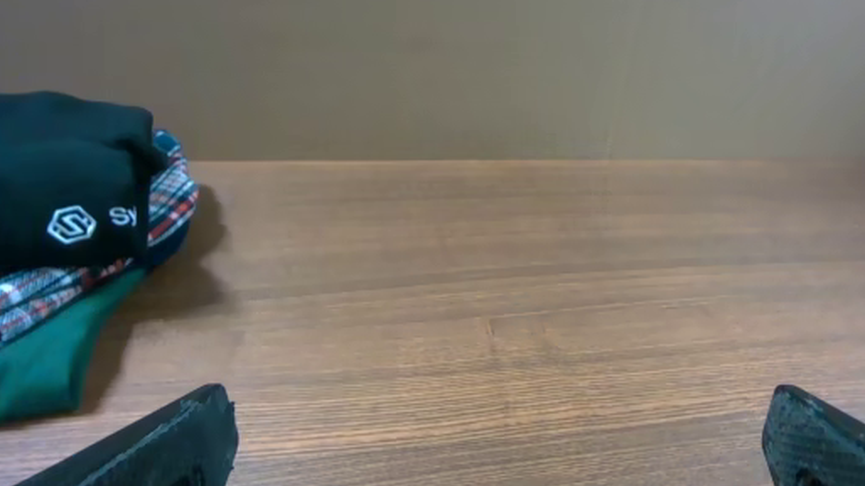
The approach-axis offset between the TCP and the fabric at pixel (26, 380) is fourteen centimetres.
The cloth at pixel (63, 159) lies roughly thirty-seven centimetres from the fingertips.
